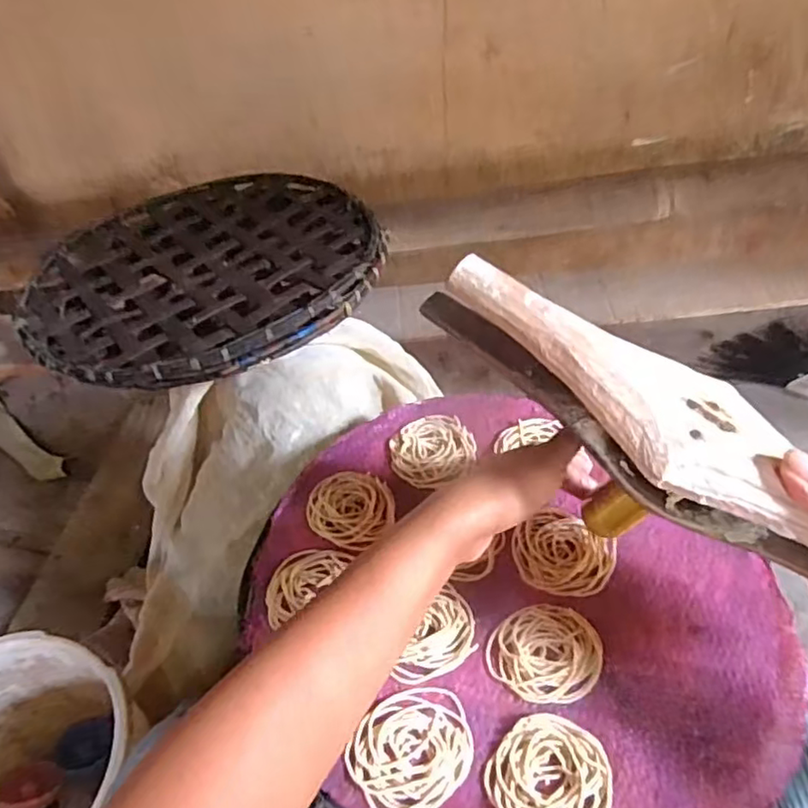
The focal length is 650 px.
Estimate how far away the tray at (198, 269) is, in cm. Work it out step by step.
Edges: (20, 343), (381, 224)
Physical span: about 38.5 cm
Apparent span = sqrt((381 - 20)^2 + (343 - 224)^2) = 380 px
Depth = focal length * physical span / apparent span = 650 * 38.5 / 380 = 65.9 cm
